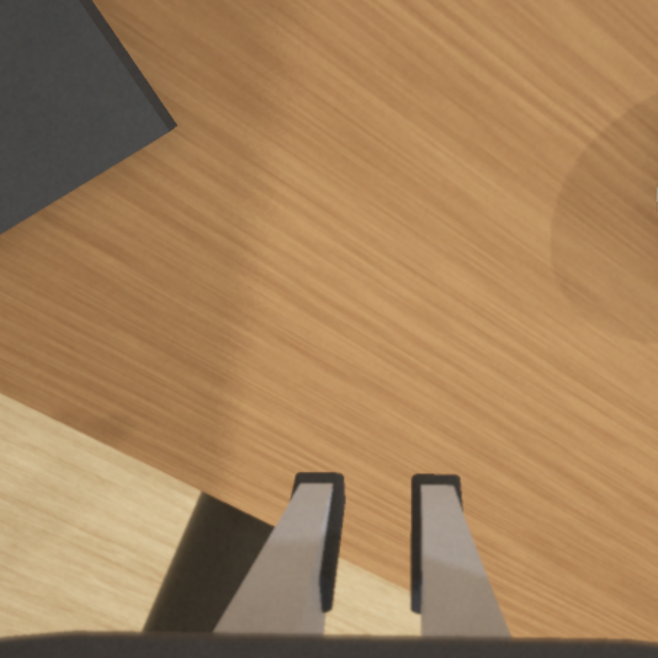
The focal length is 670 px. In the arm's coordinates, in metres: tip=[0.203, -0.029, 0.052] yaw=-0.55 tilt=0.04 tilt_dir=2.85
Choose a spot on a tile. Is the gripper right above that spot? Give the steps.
Tile: pixel (0, 109)
Spot straight below the gripper: (408, 229)
Error right in the picture ≈ -0.119 m
Error up in the picture ≈ 0.036 m
Picture right, in the arm's axes = (cos(yaw), sin(yaw)) = (cos(-0.55), sin(-0.55)) = (0.853, -0.523)
Picture up, in the arm's axes = (-sin(yaw), cos(yaw)) = (0.523, 0.853)
Move = error right × picture right + error up × picture up = -0.119 × (0.853, -0.523) + 0.036 × (0.523, 0.853) = (-0.083, 0.093) m
New position = tip + move = (0.203, -0.029) + (-0.083, 0.093) = (0.120, 0.064) m
Length of the move = √((-0.083)² + 0.093²) = 0.125 m
Lined up (within 0.02 m)? 0.125 ≥ 0.02, so no
